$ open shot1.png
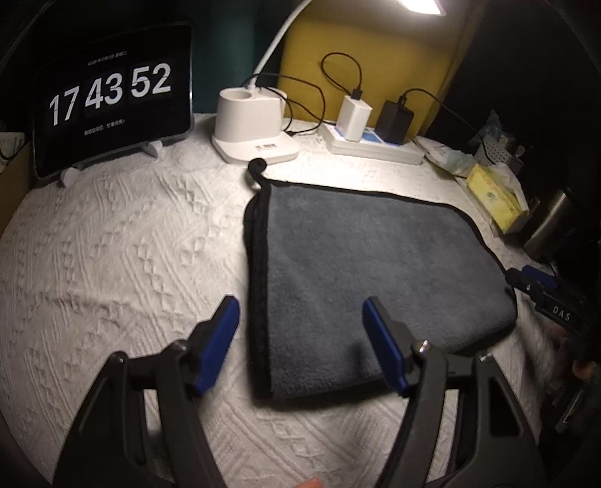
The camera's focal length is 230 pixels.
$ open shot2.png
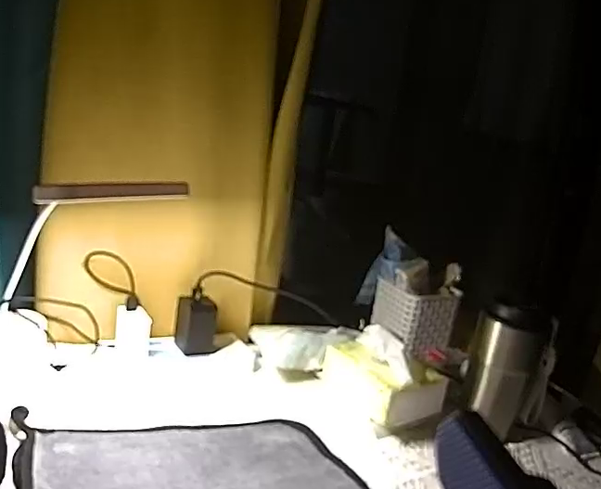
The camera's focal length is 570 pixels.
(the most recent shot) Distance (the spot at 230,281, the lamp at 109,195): 30.4 centimeters
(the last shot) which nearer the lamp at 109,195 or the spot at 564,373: the lamp at 109,195
